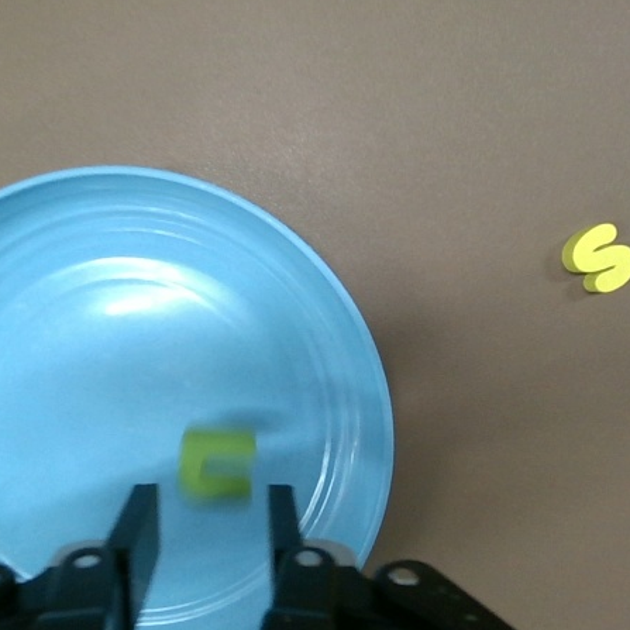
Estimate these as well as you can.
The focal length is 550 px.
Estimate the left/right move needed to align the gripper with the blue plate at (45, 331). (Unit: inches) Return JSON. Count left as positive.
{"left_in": 2.7}
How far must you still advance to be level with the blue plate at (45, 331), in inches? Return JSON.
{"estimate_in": 2.1}
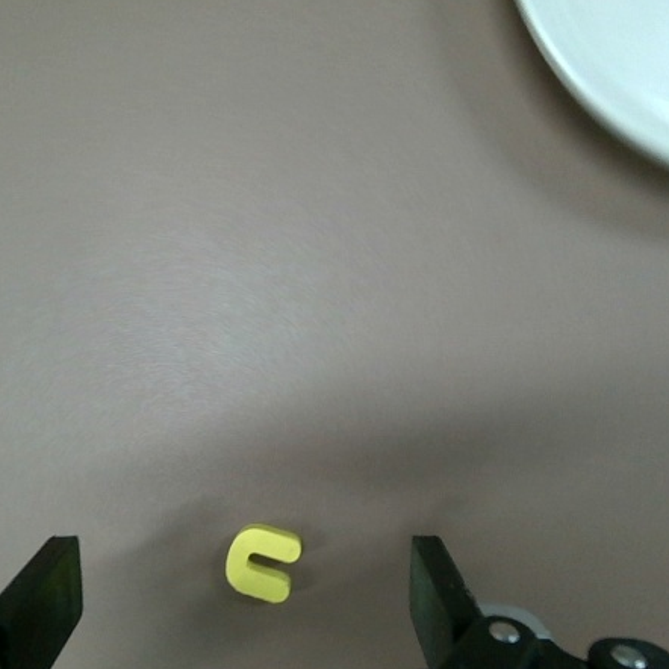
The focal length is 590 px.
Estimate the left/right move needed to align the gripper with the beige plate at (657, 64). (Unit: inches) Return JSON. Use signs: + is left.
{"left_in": -6.0}
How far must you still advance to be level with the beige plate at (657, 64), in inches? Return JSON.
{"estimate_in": 2.8}
